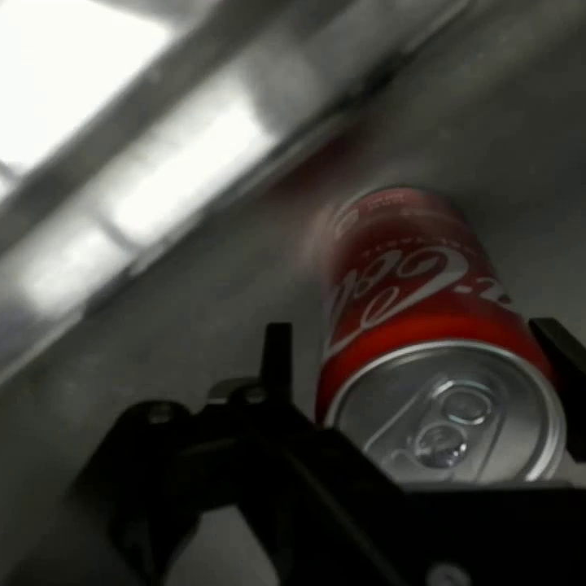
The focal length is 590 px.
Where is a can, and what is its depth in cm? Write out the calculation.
Position in the image: (417, 285)
Edge pixels: (329, 336), (532, 336)
Apparent span = 532 - 329 = 203 px
True span: about 4.7 cm
Depth = focal length * true span / apparent span = 590 * 4.7 / 203 = 13.7 cm
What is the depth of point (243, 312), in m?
0.243
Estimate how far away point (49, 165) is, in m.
0.086
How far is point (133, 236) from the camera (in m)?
0.096
